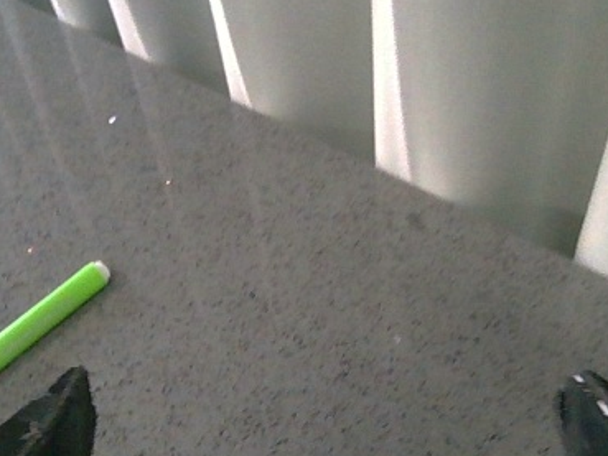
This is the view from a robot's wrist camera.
Of the point at (x=145, y=315) and the point at (x=33, y=91), the one farther from the camera is the point at (x=33, y=91).
Between the point at (x=557, y=310) and the point at (x=126, y=84), the distance is 38.3 centimetres.
Between the point at (x=603, y=417) and the point at (x=126, y=84), the greater distance from the camera belongs to the point at (x=126, y=84).
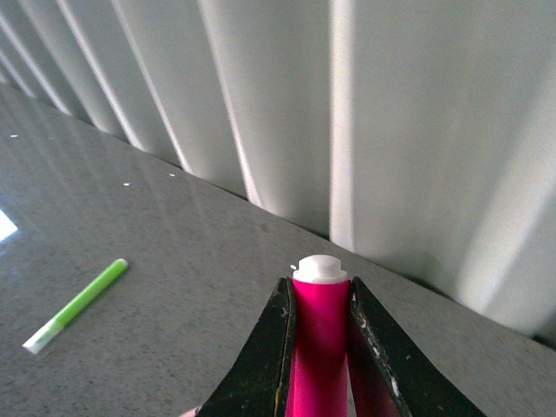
Of the point at (x=345, y=290) and the point at (x=260, y=120), the one farther from the camera is the point at (x=260, y=120).
Between the point at (x=275, y=346) and the point at (x=139, y=266), the distance is 41.7 centimetres.
Between the point at (x=275, y=346) and the point at (x=139, y=266), the greater distance from the camera belongs to the point at (x=139, y=266).
